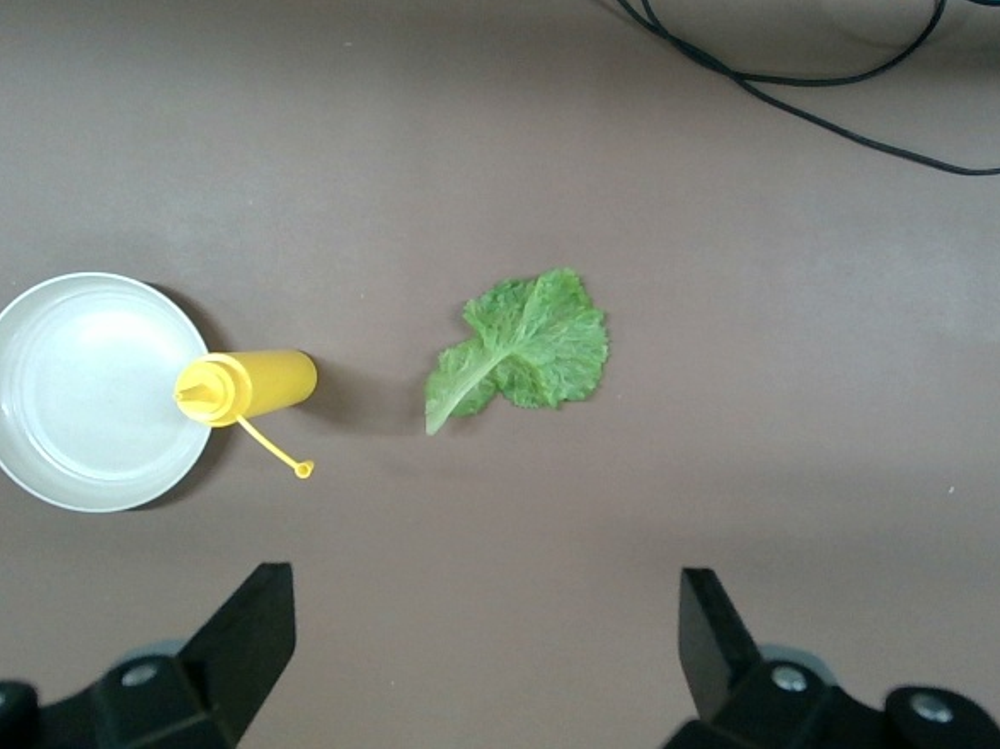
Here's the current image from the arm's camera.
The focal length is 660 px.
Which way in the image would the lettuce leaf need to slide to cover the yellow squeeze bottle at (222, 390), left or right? left
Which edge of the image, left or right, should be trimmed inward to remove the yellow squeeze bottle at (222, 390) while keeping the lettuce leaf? left
